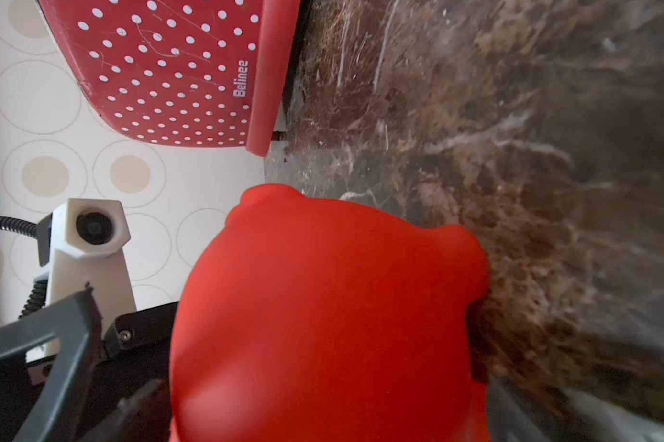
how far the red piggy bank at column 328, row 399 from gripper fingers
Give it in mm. 17 millimetres
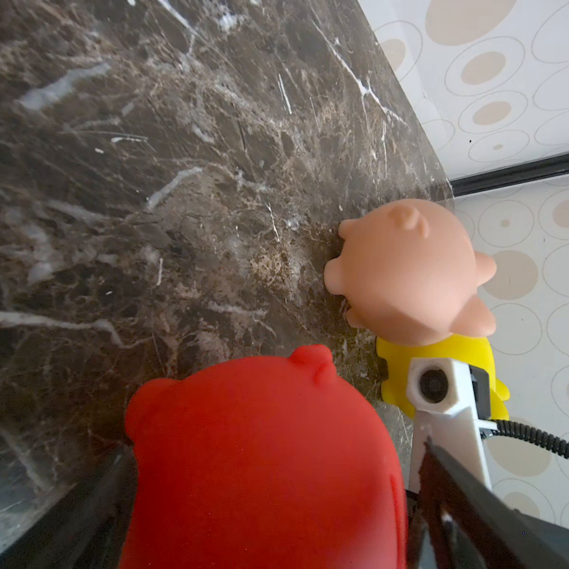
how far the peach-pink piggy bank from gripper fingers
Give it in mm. 169 millimetres
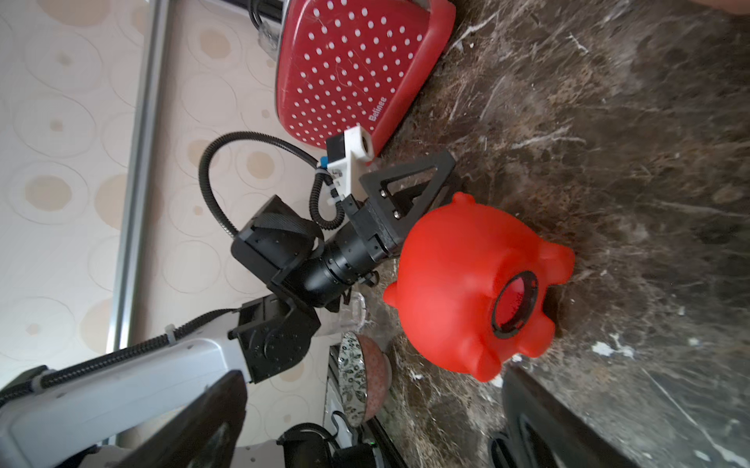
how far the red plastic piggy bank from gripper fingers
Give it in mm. 81 millimetres
